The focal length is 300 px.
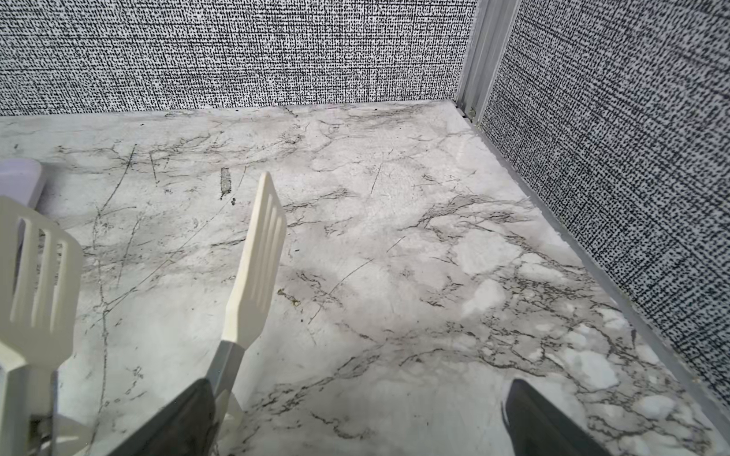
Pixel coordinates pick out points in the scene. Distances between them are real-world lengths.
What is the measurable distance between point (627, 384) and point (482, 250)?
0.11 meters

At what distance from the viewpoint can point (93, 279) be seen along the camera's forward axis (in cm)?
20.2

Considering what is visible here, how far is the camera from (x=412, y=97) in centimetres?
46.0

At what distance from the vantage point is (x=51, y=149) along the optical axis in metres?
0.30

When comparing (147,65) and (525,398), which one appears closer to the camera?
(525,398)

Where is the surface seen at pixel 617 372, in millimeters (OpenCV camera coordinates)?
(154, 82, 182)

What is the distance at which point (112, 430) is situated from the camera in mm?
147

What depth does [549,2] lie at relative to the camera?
0.33 m

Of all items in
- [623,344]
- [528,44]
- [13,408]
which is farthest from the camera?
[528,44]

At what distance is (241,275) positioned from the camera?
139 mm

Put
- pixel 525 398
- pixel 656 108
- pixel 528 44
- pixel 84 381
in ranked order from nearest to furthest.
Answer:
pixel 525 398, pixel 84 381, pixel 656 108, pixel 528 44

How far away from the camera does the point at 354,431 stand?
0.502ft

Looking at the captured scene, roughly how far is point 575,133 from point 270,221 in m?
0.33

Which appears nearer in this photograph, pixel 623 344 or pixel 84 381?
pixel 84 381

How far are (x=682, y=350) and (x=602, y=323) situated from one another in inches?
4.16

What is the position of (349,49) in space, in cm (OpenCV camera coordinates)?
(-2.1, -22.7, 40.3)

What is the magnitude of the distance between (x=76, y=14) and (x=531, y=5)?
523 mm

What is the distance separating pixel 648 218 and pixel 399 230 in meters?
0.21

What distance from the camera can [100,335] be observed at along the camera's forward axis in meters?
0.18

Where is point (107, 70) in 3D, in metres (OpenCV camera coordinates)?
(-0.318, -0.183, 0.362)

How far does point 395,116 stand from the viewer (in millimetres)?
384

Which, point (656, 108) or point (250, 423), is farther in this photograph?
point (656, 108)

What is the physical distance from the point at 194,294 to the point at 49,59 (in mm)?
374
